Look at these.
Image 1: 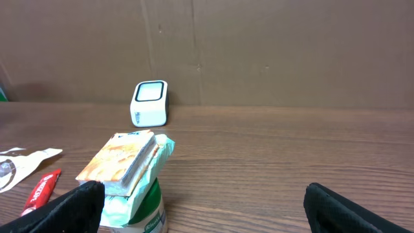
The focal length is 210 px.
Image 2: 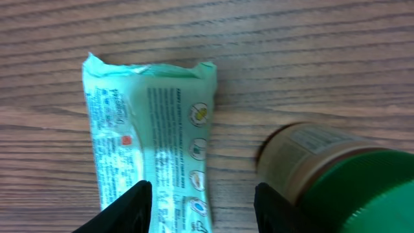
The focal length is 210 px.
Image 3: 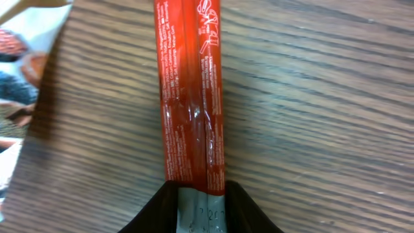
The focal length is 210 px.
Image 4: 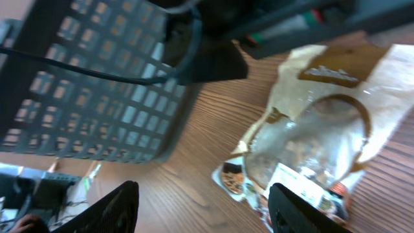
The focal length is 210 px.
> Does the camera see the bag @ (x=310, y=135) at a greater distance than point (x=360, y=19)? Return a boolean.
true
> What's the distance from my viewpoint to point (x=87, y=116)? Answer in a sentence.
It's 286 millimeters away.
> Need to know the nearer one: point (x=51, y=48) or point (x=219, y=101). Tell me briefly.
Point (x=51, y=48).
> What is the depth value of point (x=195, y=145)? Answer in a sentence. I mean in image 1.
That's 452 millimeters.
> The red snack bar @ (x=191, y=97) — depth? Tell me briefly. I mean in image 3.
About 85 millimeters from the camera.
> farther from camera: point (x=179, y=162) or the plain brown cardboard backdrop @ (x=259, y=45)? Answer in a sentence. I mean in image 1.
The plain brown cardboard backdrop @ (x=259, y=45) is farther.
